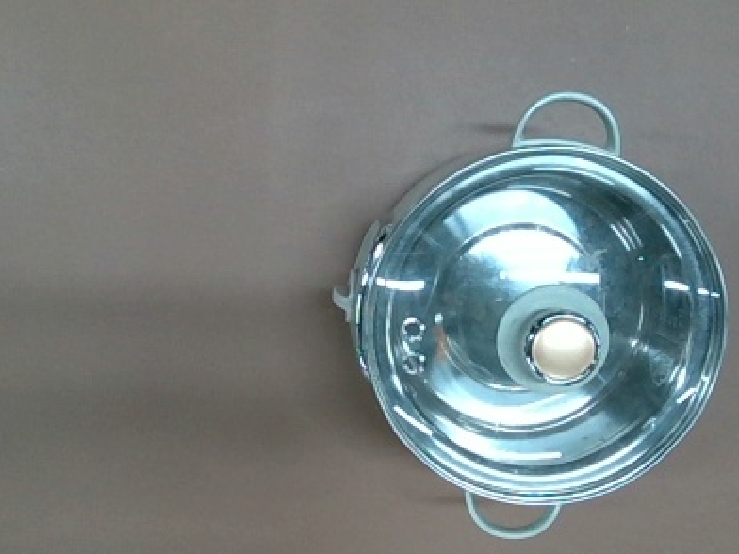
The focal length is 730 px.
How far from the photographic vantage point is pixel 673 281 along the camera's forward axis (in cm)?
50.5

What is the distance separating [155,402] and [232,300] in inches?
4.37

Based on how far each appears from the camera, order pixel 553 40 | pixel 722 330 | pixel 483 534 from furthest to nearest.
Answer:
pixel 483 534 → pixel 553 40 → pixel 722 330

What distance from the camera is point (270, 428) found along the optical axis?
0.623 metres

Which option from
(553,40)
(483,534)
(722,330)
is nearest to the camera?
(722,330)

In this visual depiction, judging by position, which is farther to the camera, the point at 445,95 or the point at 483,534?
the point at 483,534

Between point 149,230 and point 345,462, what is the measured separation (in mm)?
254

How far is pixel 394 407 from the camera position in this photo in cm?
49.5

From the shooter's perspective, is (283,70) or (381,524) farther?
(381,524)

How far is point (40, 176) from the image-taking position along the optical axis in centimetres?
60.5

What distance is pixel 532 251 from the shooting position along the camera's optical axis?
1.870ft

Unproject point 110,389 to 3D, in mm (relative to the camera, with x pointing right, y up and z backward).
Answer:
(-219, -95, -623)

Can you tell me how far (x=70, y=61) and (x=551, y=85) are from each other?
0.382 m

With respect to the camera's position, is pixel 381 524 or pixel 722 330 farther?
pixel 381 524

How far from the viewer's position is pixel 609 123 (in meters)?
0.501

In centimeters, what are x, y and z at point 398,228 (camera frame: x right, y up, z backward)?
(2.0, 3.1, -48.4)

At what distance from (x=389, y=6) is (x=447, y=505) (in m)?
0.418

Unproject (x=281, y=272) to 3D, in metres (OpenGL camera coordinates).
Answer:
(-0.072, 0.003, -0.608)

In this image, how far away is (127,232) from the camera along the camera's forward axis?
1.995 ft

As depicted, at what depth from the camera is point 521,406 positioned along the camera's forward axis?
0.564 m

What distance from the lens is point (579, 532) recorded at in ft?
2.048

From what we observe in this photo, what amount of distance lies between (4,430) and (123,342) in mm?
131

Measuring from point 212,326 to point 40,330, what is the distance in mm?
143
